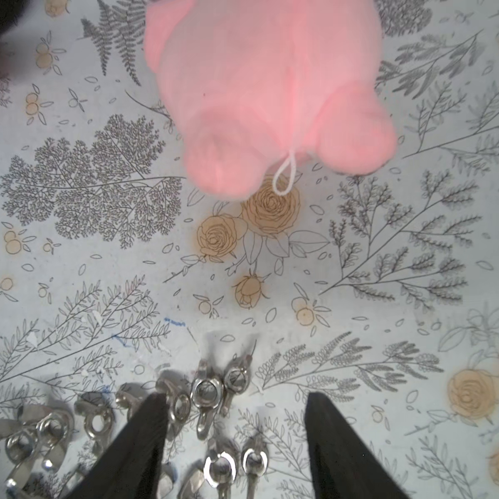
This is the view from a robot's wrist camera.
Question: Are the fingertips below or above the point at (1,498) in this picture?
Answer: Above

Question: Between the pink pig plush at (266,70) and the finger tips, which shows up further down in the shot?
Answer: The finger tips

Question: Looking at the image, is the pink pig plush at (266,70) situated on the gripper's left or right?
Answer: Right

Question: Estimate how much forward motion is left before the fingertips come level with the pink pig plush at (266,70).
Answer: About 6.2 cm

